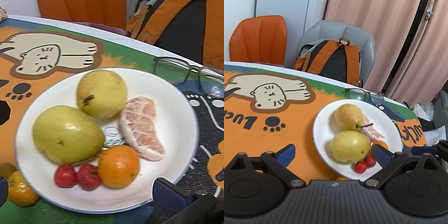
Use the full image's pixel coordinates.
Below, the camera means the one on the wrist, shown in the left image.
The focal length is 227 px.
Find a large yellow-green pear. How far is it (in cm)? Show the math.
Pixel: (68, 133)
Endpoints: (41, 112), (90, 159)
Apparent span = √((90 − 41)² + (159 − 112)²) = 68 px
True span ≈ 7.1 cm
Depth = focal length × true span / apparent span = 227 × 7.1 / 68 = 23.7 cm
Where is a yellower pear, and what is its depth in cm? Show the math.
Pixel: (102, 93)
Endpoints: (102, 69), (102, 119)
Apparent span = 119 − 69 = 50 px
True span ≈ 5.8 cm
Depth = focal length × true span / apparent span = 227 × 5.8 / 50 = 26.3 cm
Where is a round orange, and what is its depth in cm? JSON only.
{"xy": [119, 166], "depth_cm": 20.5}
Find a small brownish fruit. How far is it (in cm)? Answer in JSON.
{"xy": [7, 168], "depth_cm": 25.4}
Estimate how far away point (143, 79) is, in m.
0.290
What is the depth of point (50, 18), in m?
1.106
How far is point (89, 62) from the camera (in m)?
0.410
